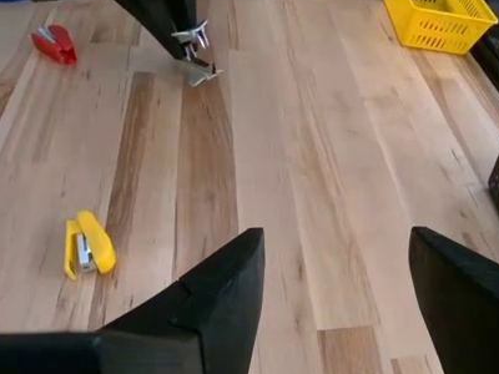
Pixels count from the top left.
If you stood opposite the camera facing the lens, which side is the yellow stapler on, right or left?
Answer:
Right.
If the arm reached for the image centre instead of the red stapler remover, which way would it need to shift to reach the red stapler remover, right or left?
Answer:
Left.
In an upside-down mirrored copy of this picture, flipped only top to bottom, which half holds the red stapler remover: right or left?
Answer:
Left.
Suppose a haze effect is added that grows stronger toward the top of the picture; which of the red stapler remover or the yellow stapler looks hazier?
Answer:
The red stapler remover.
Treating the picture as a map oriented with south at the top, which is further south: the red stapler remover or the yellow stapler?
Answer:
The red stapler remover.
If someone wrongly assumed the red stapler remover and the yellow stapler were equally far from the camera, would they underestimate or overestimate how big the red stapler remover is compared with the yellow stapler?
Answer:
Underestimate.
